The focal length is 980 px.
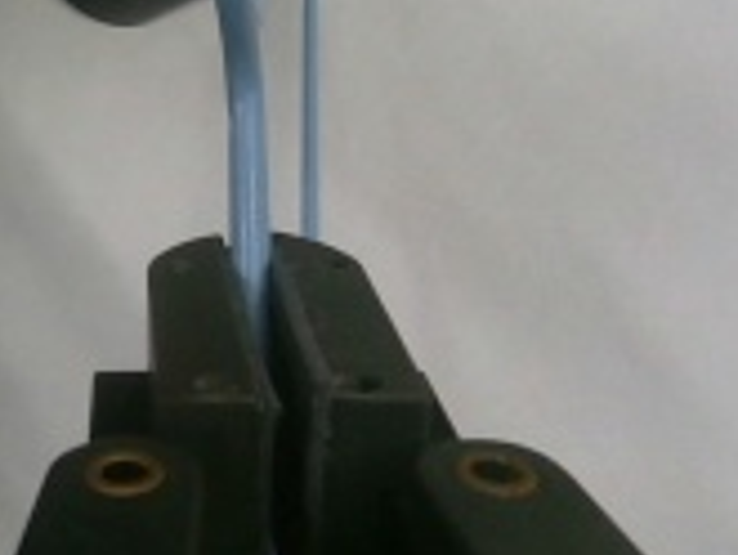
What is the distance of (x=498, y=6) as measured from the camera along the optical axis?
1.066 feet

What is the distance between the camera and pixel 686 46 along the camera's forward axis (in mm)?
321

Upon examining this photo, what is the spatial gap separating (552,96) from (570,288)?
66mm

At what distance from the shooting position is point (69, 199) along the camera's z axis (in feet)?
0.910

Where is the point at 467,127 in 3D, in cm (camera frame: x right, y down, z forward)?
(2.7, -4.4, 30.0)

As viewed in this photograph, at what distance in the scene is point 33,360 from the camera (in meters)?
0.252

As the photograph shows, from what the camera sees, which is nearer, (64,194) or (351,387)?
(351,387)

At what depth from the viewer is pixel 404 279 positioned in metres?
0.273

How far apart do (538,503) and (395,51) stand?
25.6 cm

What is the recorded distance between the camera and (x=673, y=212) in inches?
11.45

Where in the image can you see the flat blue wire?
[248,118]

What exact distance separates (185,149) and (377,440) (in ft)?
0.738

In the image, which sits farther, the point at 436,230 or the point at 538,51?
the point at 538,51

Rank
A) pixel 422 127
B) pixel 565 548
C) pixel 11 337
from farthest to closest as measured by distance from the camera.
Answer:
pixel 422 127 > pixel 11 337 > pixel 565 548

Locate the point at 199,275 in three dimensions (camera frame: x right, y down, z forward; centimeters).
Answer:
(-1.7, 0.0, 9.8)

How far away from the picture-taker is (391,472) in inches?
3.06

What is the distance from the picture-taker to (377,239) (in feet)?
0.915

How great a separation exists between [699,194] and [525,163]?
4.7 cm
